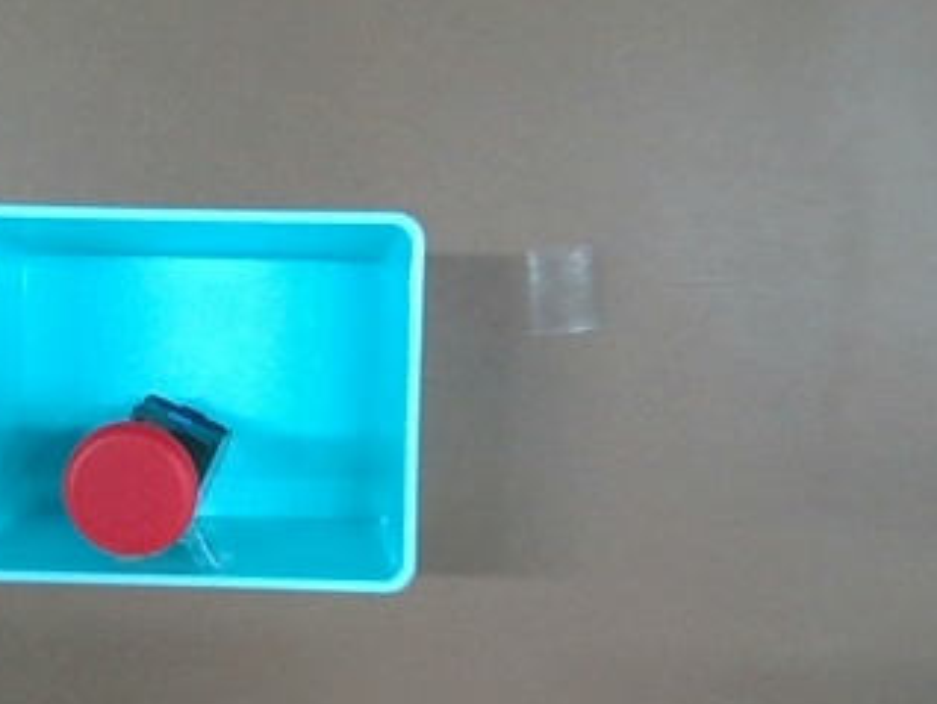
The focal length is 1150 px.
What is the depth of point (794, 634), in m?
0.402
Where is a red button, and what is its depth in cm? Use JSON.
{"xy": [134, 484], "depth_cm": 32.1}
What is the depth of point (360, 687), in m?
0.409
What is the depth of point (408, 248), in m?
0.324
